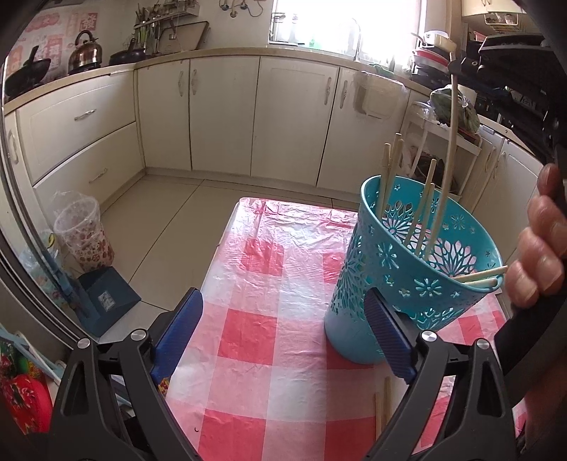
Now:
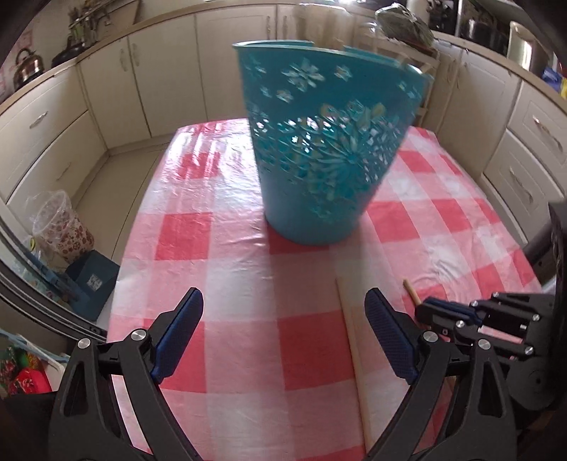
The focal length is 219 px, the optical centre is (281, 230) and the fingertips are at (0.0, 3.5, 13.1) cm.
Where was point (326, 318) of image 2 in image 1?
[362, 422]
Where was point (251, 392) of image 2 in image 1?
out of view
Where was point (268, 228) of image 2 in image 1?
[326, 344]
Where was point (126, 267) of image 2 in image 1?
[186, 355]
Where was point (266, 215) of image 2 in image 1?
[326, 331]
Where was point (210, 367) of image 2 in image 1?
[267, 454]
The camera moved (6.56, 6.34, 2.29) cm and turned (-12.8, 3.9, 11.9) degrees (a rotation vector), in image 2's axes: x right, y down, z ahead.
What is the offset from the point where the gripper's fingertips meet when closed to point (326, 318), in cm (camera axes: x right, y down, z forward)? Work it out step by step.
Same point in image 1: (362, 422)
Lens distortion: too large to triangulate
Depth: about 15.7 cm
Right of the camera: about 3.5 cm
Down from the camera: about 6.8 cm
Offset = (right, down, depth) - fingertips = (3.5, 6.8, 15.7) - (0.0, 3.5, 13.1) = (3.5, 3.3, 2.6) cm
Is that point where the fingertips would close? no
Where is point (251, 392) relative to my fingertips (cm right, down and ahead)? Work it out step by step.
Same point in image 1: out of view, so can't triangulate
Depth: about 11.9 cm
Right of the camera: about -2.1 cm
Down from the camera: about 11.2 cm
Offset = (right, down, depth) - fingertips = (-2.1, 11.2, 11.9) - (0.0, 3.5, 13.1) = (-2.1, 7.7, -1.2) cm
Is that point where the fingertips would close? no
